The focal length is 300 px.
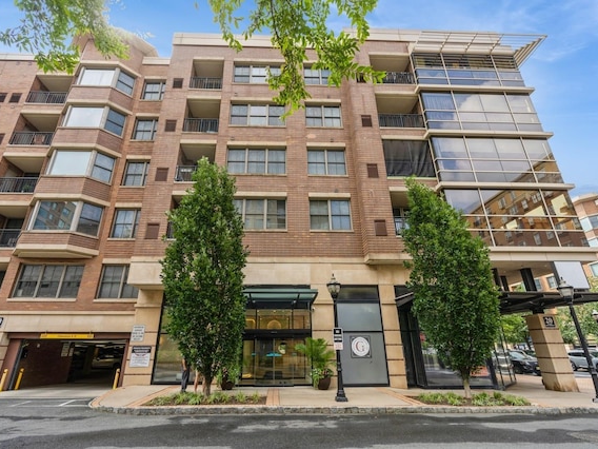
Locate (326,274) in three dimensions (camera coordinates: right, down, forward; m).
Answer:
(1.37, 2.51, 15.22)

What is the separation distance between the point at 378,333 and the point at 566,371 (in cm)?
837

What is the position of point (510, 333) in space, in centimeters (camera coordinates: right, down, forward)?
(2577, 1336, 3827)

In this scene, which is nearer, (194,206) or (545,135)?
(194,206)

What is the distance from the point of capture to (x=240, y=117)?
61.9ft

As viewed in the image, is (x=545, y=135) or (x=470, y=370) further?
(x=545, y=135)

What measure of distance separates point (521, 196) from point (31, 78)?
33517 mm

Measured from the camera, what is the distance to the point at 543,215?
16.3 meters

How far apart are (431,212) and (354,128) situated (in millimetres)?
8284

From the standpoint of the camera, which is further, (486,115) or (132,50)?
(132,50)

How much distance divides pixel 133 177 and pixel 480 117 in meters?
22.0

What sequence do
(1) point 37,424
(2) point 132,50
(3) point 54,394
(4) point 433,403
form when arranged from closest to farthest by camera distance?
(1) point 37,424 → (4) point 433,403 → (3) point 54,394 → (2) point 132,50

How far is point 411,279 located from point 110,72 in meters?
24.0

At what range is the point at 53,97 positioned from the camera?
70.4 feet

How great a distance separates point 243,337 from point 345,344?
481cm

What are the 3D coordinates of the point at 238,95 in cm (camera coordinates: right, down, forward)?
(-394, -832, 1930)

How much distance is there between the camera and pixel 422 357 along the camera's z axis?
46.6 ft

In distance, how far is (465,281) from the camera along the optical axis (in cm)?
1075

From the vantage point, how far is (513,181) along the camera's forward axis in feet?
55.5

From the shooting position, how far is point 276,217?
16.4 metres

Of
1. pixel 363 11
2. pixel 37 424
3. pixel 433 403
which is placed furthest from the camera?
pixel 433 403

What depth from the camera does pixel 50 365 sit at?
18.3 metres

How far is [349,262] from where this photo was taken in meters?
15.5
